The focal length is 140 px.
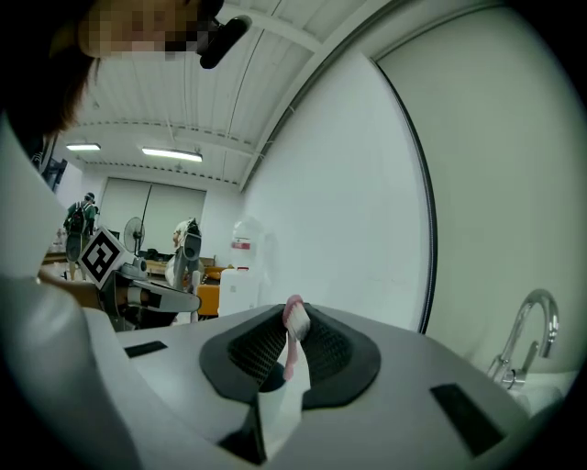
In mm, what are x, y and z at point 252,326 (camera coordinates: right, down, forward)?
(-25, 54, 72)

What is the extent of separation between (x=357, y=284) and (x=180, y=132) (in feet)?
10.021

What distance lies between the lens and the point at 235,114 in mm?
1529

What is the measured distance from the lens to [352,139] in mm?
546

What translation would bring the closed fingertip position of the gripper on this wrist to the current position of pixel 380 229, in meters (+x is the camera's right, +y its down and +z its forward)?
(0.286, -0.070, 0.302)

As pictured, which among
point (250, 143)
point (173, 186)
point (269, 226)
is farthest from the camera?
point (173, 186)

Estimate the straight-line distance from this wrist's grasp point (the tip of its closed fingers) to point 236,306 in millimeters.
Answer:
1255

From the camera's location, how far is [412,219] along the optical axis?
1.054ft

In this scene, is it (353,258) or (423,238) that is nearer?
(423,238)

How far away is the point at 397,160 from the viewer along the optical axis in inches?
14.32

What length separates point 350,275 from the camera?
482 mm

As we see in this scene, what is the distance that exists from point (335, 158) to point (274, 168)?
1095 mm

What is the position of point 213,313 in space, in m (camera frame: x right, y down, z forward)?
(-1.033, 1.002, 1.489)

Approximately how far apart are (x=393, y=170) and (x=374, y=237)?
9.25 inches

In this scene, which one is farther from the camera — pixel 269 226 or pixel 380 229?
pixel 269 226

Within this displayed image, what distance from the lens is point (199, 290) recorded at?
1.458 metres

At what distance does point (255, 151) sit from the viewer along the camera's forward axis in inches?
84.13

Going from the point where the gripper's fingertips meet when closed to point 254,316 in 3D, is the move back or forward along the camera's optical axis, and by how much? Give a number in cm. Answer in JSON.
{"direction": "back", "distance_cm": 1.9}

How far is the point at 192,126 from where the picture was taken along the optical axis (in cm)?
160.4

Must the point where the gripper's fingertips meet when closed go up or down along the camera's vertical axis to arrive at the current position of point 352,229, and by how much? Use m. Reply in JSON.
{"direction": "up", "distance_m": 0.076}

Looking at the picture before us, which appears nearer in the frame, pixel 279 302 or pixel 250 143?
pixel 279 302

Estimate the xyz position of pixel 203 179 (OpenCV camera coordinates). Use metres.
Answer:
(-2.601, -1.592, 3.400)

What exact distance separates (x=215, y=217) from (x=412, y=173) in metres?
4.071

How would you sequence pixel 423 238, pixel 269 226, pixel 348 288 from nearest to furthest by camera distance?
pixel 423 238, pixel 348 288, pixel 269 226

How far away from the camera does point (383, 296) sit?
0.360 m

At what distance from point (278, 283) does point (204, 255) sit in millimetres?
3215

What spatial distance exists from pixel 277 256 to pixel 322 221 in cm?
54.8
